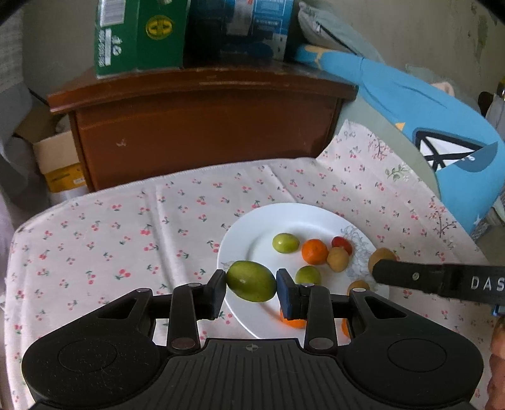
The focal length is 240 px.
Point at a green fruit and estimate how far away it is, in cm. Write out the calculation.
Location: (249, 279)
Edges: (251, 261), (251, 301)
Span in the image = 301 - 261 = 40 px
Real span ≈ 2.5 cm
Depth = focal length · real span / span in the image = 240 · 2.5 / 40 = 15.0 cm
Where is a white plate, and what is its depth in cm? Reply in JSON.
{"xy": [248, 241], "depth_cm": 27.0}
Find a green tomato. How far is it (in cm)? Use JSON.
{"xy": [307, 273], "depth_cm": 22.8}
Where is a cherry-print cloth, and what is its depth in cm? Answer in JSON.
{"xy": [155, 234], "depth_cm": 26.9}
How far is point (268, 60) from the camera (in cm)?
40.2
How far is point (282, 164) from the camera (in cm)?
40.6
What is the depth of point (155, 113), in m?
0.27
